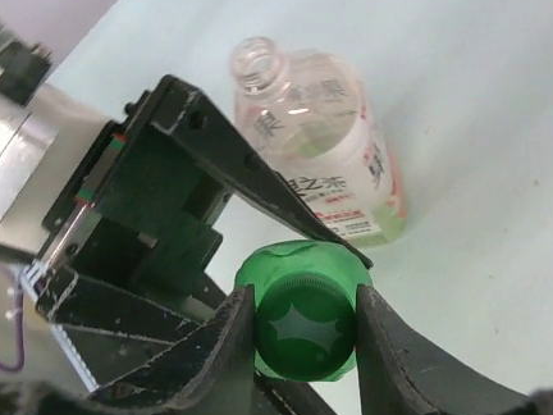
1. Order the spot at pixel (405,287) and the spot at pixel (170,337) by distance to the camera: which is closest?
A: the spot at pixel (405,287)
B: the spot at pixel (170,337)
B
2. Please compute the straight-line distance between the spot at pixel (432,388) and the spot at pixel (405,287).
A: 34.6 cm
B: 63.7 cm
A
3. Determine whether the spot at pixel (309,259) is positioned at a distance of less than 40 cm from the camera.
A: No
B: Yes
B
4. Could you check which is nearer to the camera, the spot at pixel (499,308) or the spot at pixel (257,32)?
A: the spot at pixel (499,308)
B: the spot at pixel (257,32)
A
5. Report the depth value at the spot at pixel (432,388).
A: 14.6 cm
B: 7.3 cm
C: 29.4 cm
D: 3.6 cm
B
6. What distance is the spot at pixel (385,173) from the camera at?
A: 22.6 cm
B: 33.4 cm
C: 15.3 cm
D: 49.5 cm
B
